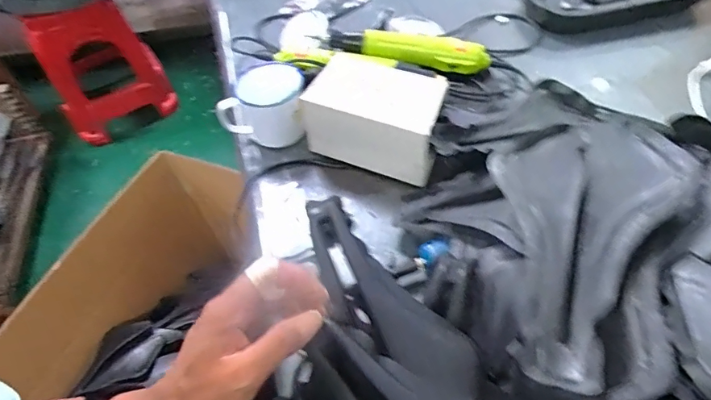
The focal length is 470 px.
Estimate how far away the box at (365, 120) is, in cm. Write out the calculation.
Endpoints: (299, 96), (432, 131)
Actual size ≈ 17.1 cm
Size in pixels = sqrt((432 - 299)^2 + (131 - 96)^2) = 138 px
Distance = focal length * actual size / size in pixels = 470 * 17.1 / 138 = 58.2 cm
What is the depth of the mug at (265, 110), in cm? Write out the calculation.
Endpoints: (215, 106), (299, 106)
Actual size ≈ 11.3 cm
Size in pixels = 299 - 215 = 84 px
Distance = focal length * actual size / size in pixels = 470 * 11.3 / 84 = 63.2 cm
